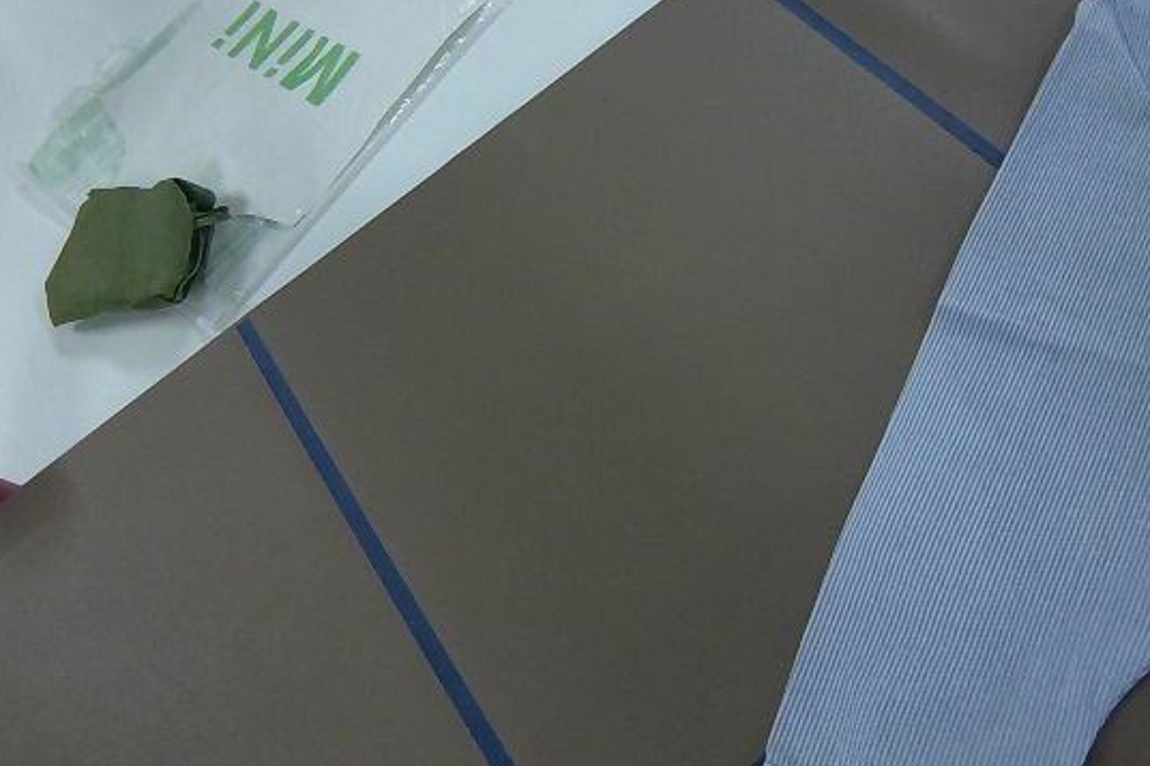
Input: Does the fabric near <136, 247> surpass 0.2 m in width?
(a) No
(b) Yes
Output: (a) No
